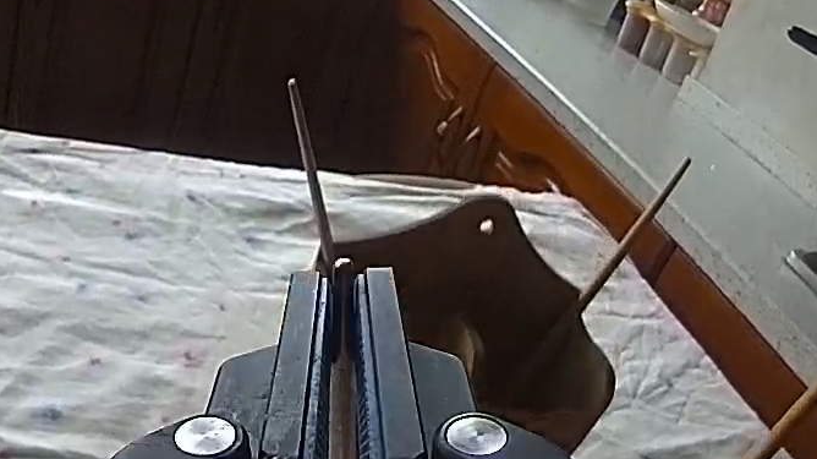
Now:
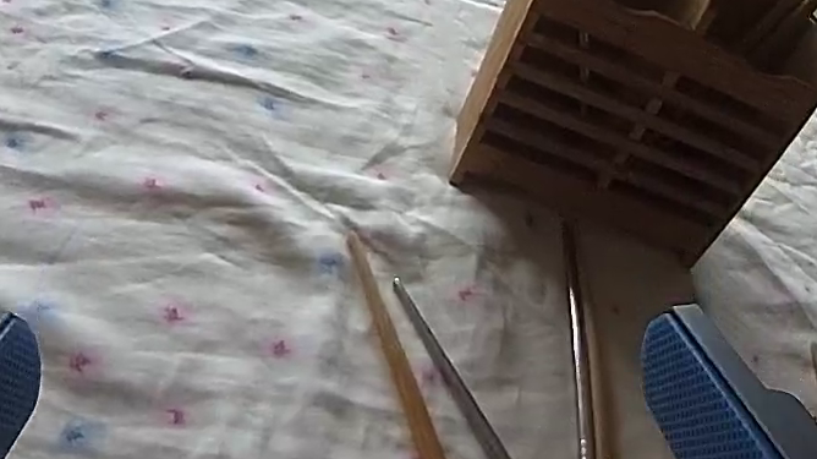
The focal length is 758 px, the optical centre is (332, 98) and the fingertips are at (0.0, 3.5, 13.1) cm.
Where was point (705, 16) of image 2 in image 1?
[472, 371]
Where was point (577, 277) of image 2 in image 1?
out of view
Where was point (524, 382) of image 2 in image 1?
out of view
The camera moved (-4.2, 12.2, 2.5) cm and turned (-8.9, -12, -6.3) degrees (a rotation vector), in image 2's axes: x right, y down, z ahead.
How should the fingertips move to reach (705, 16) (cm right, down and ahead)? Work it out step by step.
Match in image 1: (472, 371)
Lens distortion: too large to triangulate
Depth ≈ 28.4 cm
Right of the camera ≈ 15.4 cm
Down from the camera ≈ -3.4 cm
From the fingertips = (right, down, depth) − fingertips = (15.4, -3.4, 28.4) − (0.0, 3.5, 13.1) = (15.4, -6.9, 15.3) cm
Between the fingers? no
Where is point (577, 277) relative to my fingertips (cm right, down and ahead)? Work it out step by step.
Match in image 1: out of view, so can't triangulate
Depth ≈ 32.2 cm
Right of the camera ≈ 11.1 cm
Down from the camera ≈ 8.0 cm
From the fingertips = (right, down, depth) − fingertips = (11.1, 8.0, 32.2) − (0.0, 3.5, 13.1) = (11.1, 4.5, 19.1) cm
Between the fingers? no
